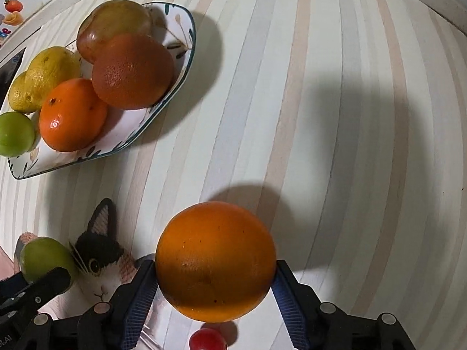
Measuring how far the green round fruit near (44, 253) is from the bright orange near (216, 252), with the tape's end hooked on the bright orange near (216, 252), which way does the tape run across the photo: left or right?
Left
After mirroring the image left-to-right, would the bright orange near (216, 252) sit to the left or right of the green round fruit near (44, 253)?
Left
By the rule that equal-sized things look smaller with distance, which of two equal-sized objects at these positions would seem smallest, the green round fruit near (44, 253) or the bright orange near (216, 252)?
The green round fruit
